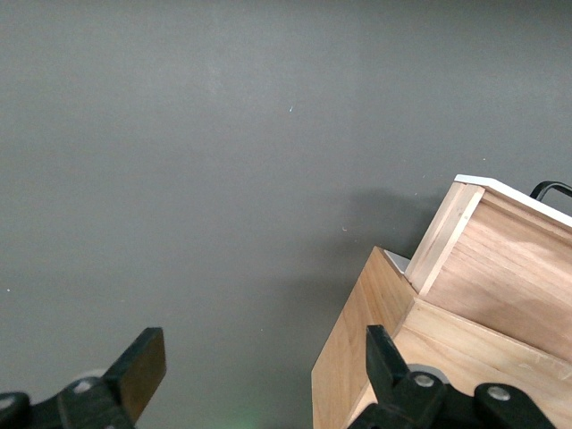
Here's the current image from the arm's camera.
Looking at the image, how far left or right of the fingertips is the black handle near 542,187 (mm)?
To be in line with the black handle near 542,187, the fingertips should slide 296 mm right.
How far forward, along the gripper's axis, is the black handle near 542,187 from the tips of the jaws (mm)?
Counting only the direction the gripper points, the black handle near 542,187 is ahead of the jaw tips by 231 mm.
